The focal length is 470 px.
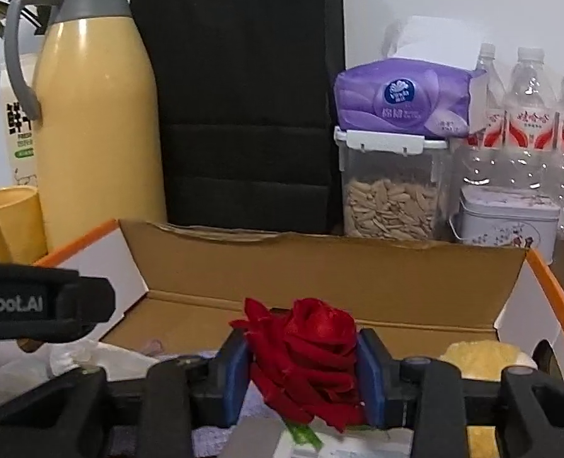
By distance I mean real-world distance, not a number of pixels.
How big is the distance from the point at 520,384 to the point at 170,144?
51.7 cm

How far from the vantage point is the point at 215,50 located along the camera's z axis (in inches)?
19.59

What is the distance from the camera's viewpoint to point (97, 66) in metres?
0.401

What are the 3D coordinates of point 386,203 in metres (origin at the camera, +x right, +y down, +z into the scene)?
(0.105, -0.026, 0.465)

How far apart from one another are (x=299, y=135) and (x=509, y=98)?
0.251 metres

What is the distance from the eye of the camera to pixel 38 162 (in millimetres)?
433

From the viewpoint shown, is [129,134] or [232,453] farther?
[129,134]

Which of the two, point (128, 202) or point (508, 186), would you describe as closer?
point (128, 202)

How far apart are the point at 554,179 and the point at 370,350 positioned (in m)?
0.478

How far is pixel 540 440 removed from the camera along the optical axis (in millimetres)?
60

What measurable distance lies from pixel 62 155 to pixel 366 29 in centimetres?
38.3

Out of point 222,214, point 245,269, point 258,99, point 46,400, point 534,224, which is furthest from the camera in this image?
point 222,214

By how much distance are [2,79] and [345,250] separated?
488mm

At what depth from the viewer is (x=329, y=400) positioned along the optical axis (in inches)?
5.16

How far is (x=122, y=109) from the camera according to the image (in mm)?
423

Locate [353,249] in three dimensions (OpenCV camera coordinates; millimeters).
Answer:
(51, 15, 333)

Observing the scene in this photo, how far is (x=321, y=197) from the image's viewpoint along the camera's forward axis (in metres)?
0.503

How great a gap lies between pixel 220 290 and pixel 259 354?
0.811 feet

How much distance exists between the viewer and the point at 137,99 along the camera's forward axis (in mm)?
433

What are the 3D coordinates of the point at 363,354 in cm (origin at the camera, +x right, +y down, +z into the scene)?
(2.1, 3.3, 11.9)

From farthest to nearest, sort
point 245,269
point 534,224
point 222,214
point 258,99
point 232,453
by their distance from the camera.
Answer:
point 222,214, point 258,99, point 534,224, point 245,269, point 232,453

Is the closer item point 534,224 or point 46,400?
point 46,400

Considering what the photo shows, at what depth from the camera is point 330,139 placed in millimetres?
487
